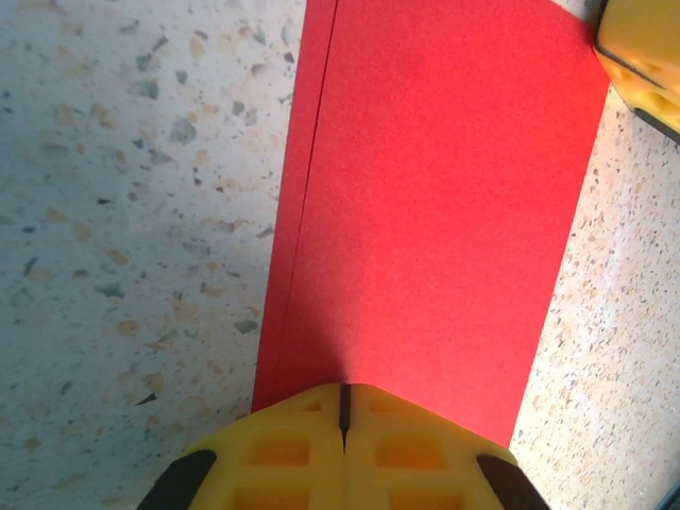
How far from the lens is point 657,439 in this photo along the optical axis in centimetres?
26.5

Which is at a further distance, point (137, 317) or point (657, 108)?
point (657, 108)

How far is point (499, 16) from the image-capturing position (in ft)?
0.289

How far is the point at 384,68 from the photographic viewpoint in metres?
0.077

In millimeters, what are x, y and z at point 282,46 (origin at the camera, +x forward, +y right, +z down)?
(65, -9, -33)

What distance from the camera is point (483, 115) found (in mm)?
94

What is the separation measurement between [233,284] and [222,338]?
0.034 ft

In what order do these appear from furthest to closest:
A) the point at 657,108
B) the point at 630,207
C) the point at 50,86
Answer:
the point at 630,207
the point at 657,108
the point at 50,86

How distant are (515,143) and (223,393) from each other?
8.9 cm

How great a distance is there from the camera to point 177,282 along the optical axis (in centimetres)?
6.7

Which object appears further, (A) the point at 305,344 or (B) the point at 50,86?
(A) the point at 305,344

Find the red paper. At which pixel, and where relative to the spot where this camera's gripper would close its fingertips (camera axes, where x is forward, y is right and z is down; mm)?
(436, 213), offset (2, 21, -44)

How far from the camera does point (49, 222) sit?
0.055 metres

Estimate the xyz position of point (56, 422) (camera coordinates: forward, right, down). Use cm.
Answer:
(6.2, -4.3, 2.6)

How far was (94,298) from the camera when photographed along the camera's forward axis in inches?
2.38

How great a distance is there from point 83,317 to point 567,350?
0.157 meters

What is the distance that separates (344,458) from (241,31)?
0.213ft

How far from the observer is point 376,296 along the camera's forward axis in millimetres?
92
